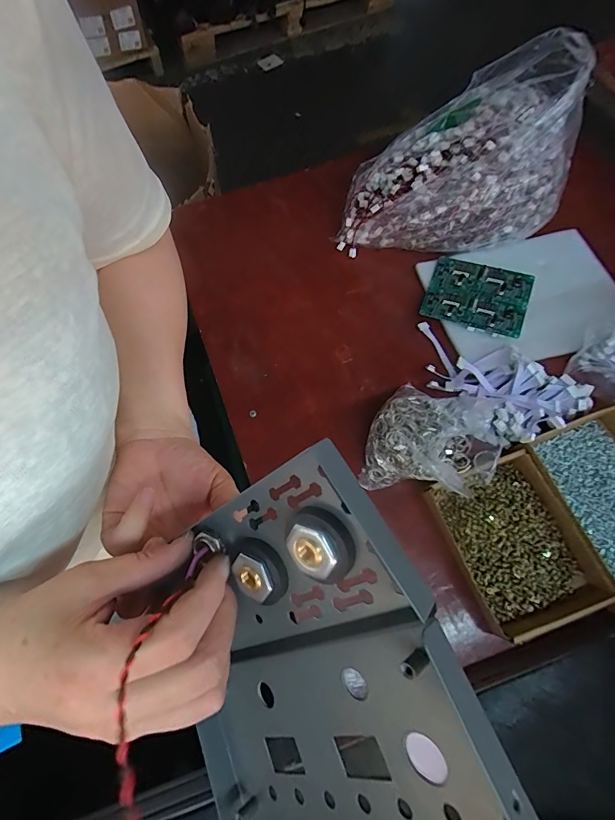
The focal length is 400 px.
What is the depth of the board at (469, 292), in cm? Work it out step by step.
Edge pixels: (428, 283), (527, 308)
Actual span ≈ 15.4 cm
Span in pixels = √((527 − 428)² + (308 − 283)²) = 102 px
Distance from the camera = focal length × actual span / span in pixels = 400 × 15.4 / 102 = 60.4 cm
